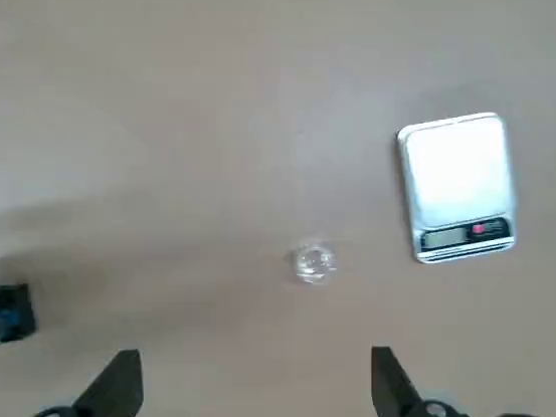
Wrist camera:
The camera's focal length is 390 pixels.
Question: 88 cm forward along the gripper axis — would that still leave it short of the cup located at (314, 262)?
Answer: nope

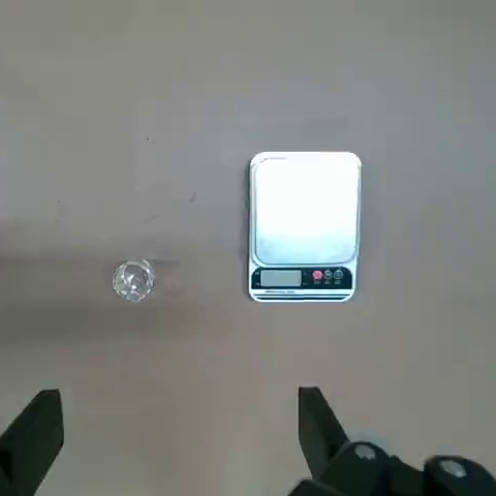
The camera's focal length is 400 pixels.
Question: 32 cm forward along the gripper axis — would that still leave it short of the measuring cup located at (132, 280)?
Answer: yep

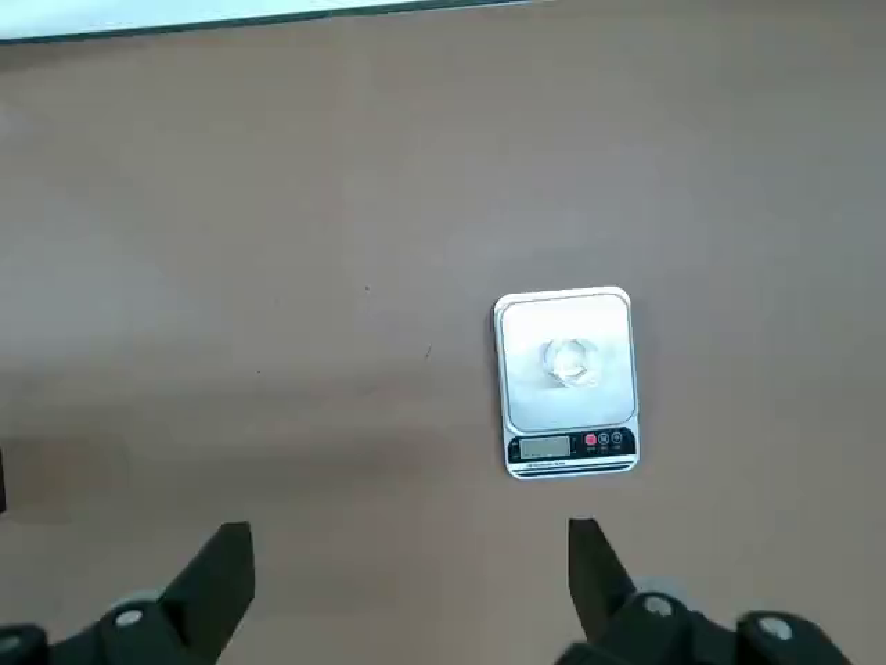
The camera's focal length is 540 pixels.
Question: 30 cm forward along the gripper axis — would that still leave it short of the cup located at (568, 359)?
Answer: yep

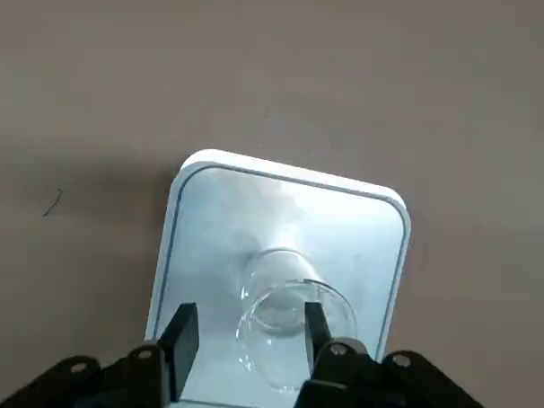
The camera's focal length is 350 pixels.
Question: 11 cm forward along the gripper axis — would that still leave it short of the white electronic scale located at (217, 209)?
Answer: nope

